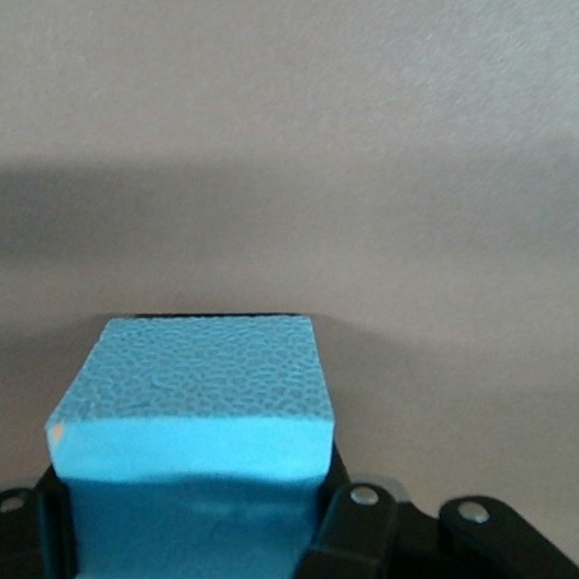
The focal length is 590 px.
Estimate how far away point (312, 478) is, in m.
0.122
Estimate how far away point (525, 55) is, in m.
0.159
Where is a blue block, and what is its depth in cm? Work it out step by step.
Pixel: (190, 431)
Endpoints: (50, 450), (331, 450)
Size in pixels = 331 - 50 = 281 px
Real size ~ 5.8 cm
Depth = focal length * real size / size in pixels = 590 * 5.8 / 281 = 12.2 cm
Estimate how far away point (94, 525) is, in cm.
12.4
